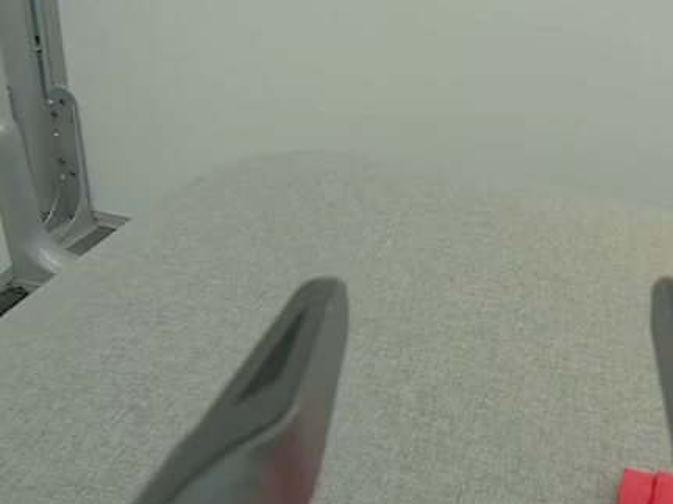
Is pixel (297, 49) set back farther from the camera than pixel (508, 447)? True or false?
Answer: true
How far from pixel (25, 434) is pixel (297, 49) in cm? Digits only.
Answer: 60.9
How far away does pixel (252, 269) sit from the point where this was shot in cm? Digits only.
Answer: 40.9
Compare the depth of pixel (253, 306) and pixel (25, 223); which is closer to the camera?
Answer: pixel (253, 306)
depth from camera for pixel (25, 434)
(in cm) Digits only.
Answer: 31.3
